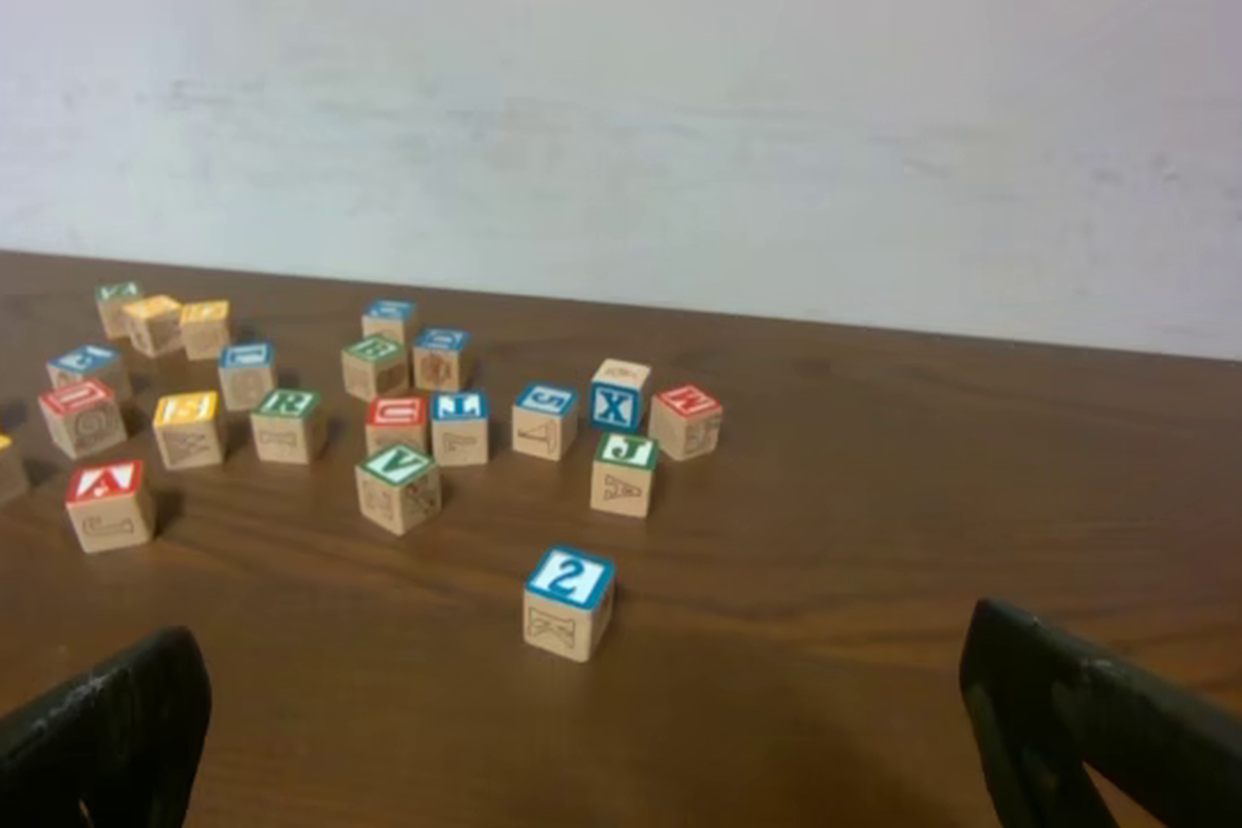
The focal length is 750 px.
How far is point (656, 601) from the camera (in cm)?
33.6
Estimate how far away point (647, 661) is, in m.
0.306
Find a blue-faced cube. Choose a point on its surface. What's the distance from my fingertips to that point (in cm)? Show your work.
Where the fingertips would meet: at (563, 684), depth ≈ 9.5 cm
Blue-faced cube: at (543, 412), depth ≈ 41.3 cm
Forward = object depth − fingertip depth = 41.3 − 9.5 = 31.8 cm
Right of the fingertips ≈ -1.1 cm
Down from the fingertips ≈ -3.3 cm
Distance = √(forward² + right² + down²) = √(31.8² + (-1.1)² + (-3.3)²) = 32.0 cm
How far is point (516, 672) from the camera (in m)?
0.300
